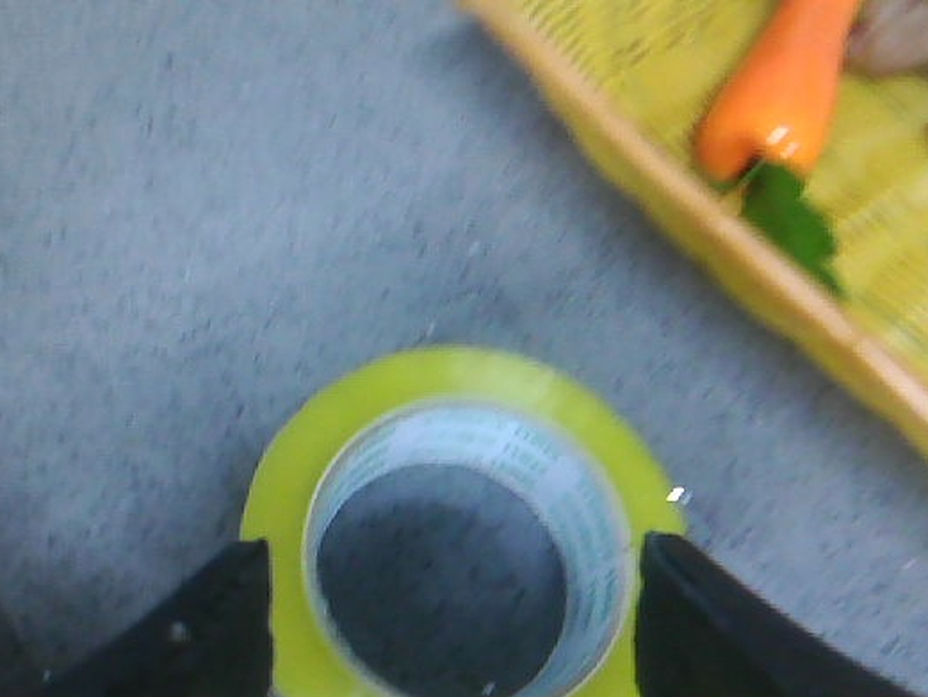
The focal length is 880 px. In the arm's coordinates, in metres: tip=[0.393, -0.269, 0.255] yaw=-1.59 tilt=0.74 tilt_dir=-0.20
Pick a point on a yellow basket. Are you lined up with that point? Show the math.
Yellow basket: pixel (921, 339)
Going straight down, the gripper lands at: (377, 677)
Error right in the image ≈ 0.185 m
Error up in the image ≈ 0.117 m
Image right, in the arm's axes = (cos(yaw), sin(yaw)) = (cos(-1.59), sin(-1.59)) = (-0.019, -1.000)
Image up, in the arm's axes = (-sin(yaw), cos(yaw)) = (1.000, -0.019)
Move = error right × image right + error up × image up = 0.185 × (-0.019, -1.000) + 0.117 × (1.000, -0.019) = (0.113, -0.187) m
Target = tip + move = (0.393, -0.269) + (0.113, -0.187) = (0.506, -0.456) m
Length of the move = √(0.113² + (-0.187)²) = 0.218 m
Lined up (within 0.02 m)? 0.218 ≥ 0.02, so no
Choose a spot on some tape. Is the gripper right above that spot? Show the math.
Tape: pixel (494, 414)
Going straight down, the gripper lands at: (377, 677)
Error right in the image ≈ 0.028 m
Error up in the image ≈ 0.066 m
Image right, in the arm's axes = (cos(yaw), sin(yaw)) = (cos(-1.59), sin(-1.59)) = (-0.019, -1.000)
Image up, in the arm's axes = (-sin(yaw), cos(yaw)) = (1.000, -0.019)
Move = error right × image right + error up × image up = 0.028 × (-0.019, -1.000) + 0.066 × (1.000, -0.019) = (0.065, -0.029) m
Target = tip + move = (0.393, -0.269) + (0.065, -0.029) = (0.458, -0.298) m
Length of the move = √(0.065² + (-0.029)²) = 0.071 m
Lined up (within 0.02 m)? 0.071 ≥ 0.02, so no
